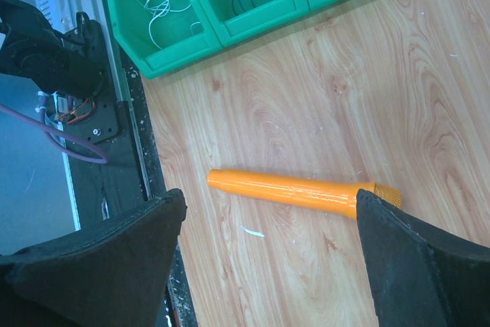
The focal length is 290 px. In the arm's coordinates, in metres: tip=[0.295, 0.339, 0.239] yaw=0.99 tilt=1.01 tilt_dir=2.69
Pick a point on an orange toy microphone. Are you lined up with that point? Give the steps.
Orange toy microphone: pixel (329, 197)
Going straight down, the gripper lands at: (309, 196)
Error right in the image ≈ 0.023 m
Error up in the image ≈ -0.002 m
Image right, in the arm's axes = (cos(yaw), sin(yaw)) = (cos(0.99), sin(0.99)) = (0.549, 0.836)
Image up, in the arm's axes = (-sin(yaw), cos(yaw)) = (-0.836, 0.549)
Move = error right × image right + error up × image up = 0.023 × (0.549, 0.836) + (-0.002) × (-0.836, 0.549) = (0.014, 0.018) m
New position = tip + move = (0.295, 0.339) + (0.014, 0.018) = (0.309, 0.357) m
Length of the move = √(0.014² + 0.018²) = 0.023 m
Lined up (within 0.02 m)? 0.023 ≥ 0.02, so no
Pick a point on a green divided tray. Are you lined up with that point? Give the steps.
Green divided tray: pixel (198, 37)
Going straight down, the gripper lands at: (309, 196)
Error right in the image ≈ -0.138 m
Error up in the image ≈ 0.203 m
Image right, in the arm's axes = (cos(yaw), sin(yaw)) = (cos(0.99), sin(0.99)) = (0.549, 0.836)
Image up, in the arm's axes = (-sin(yaw), cos(yaw)) = (-0.836, 0.549)
Move = error right × image right + error up × image up = -0.138 × (0.549, 0.836) + 0.203 × (-0.836, 0.549) = (-0.245, -0.004) m
New position = tip + move = (0.295, 0.339) + (-0.245, -0.004) = (0.050, 0.335) m
Length of the move = √((-0.245)² + (-0.004)²) = 0.245 m
Lined up (within 0.02 m)? 0.245 ≥ 0.02, so no
